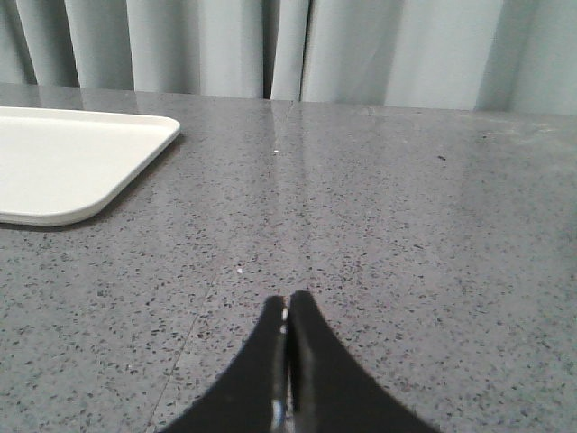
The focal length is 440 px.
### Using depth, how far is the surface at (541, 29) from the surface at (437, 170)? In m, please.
Approx. 0.297 metres

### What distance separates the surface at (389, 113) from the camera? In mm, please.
Approx. 561 millimetres

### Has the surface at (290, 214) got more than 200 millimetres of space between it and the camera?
Yes

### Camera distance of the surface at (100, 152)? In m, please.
Approx. 0.415 metres

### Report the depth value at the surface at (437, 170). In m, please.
Approx. 0.402 metres

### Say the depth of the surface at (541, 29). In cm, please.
Approx. 55.1 centimetres

